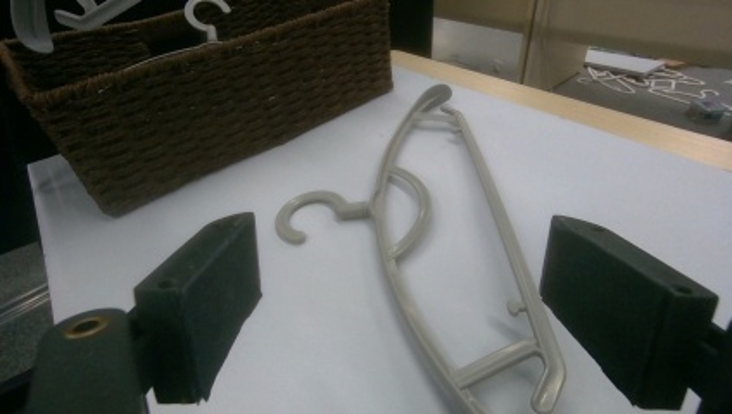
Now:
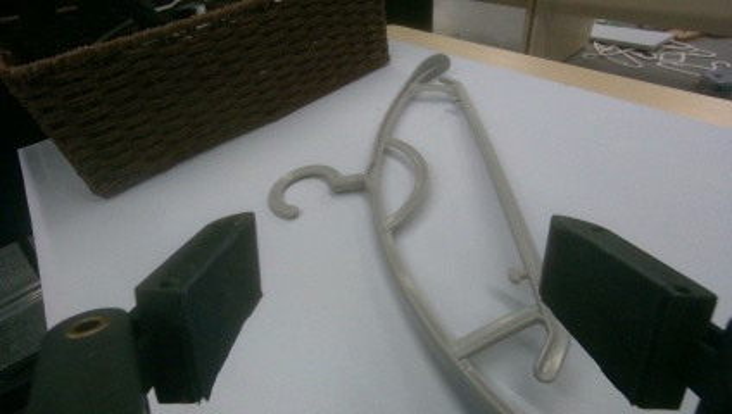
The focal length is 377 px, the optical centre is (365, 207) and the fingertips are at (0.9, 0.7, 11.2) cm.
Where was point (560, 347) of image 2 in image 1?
[556, 379]
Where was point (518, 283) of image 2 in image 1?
[517, 316]
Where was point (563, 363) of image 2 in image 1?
[560, 395]
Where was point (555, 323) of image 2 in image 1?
[551, 352]
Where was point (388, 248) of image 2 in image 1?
[392, 277]
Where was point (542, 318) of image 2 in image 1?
[540, 351]
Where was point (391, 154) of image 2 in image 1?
[394, 182]
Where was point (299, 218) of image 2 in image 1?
[305, 243]
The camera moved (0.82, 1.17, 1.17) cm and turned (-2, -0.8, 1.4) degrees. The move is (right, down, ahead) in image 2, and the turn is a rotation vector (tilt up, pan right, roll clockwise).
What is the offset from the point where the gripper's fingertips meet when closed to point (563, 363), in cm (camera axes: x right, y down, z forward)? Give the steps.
Match in image 1: (560, 395)
Lens distortion: small, but the parallax is too slight for a reliable depth
Depth ≈ 17.8 cm
Right of the camera ≈ 9.5 cm
Down from the camera ≈ 7.5 cm
Offset = (right, down, depth) − fingertips = (9.5, 7.5, 17.8) − (0.9, 0.7, 11.2) = (8.6, 6.8, 6.6) cm
If I closed now, would that point be between the fingertips? no
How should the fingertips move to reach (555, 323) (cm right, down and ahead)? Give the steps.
Match in image 1: (551, 352)
Lens distortion: small, but the parallax is too slight for a reliable depth
Depth ≈ 18.6 cm
Right of the camera = (x − centre x) × depth / focal length = (555 − 365) × 18.6 / 377 = 9.4 cm
Down from the camera = (y − centre y) × depth / focal length = (323 − 207) × 18.6 / 377 = 5.7 cm
Offset = (right, down, depth) − fingertips = (9.4, 5.7, 18.6) − (0.9, 0.7, 11.2) = (8.5, 5.0, 7.4) cm
If I closed now, would that point be between the fingertips? no
